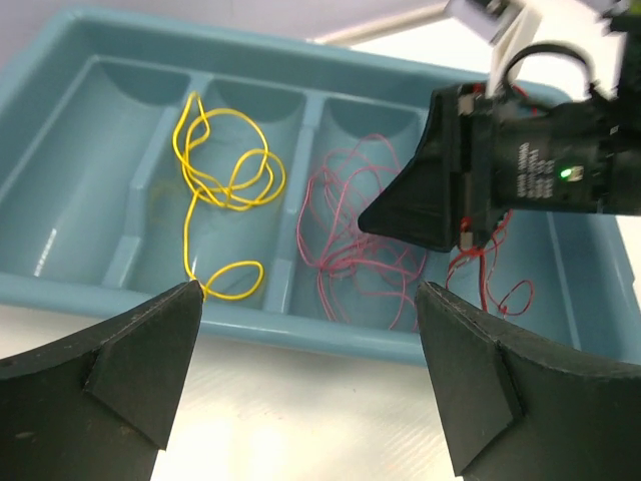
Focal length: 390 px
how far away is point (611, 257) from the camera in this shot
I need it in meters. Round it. 0.30 metres
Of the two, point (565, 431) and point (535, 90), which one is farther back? point (535, 90)
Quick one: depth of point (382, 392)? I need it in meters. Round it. 0.31 metres
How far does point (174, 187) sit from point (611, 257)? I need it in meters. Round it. 0.36 metres
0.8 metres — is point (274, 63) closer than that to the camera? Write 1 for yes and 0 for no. 1
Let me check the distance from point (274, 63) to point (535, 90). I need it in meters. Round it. 0.26 metres
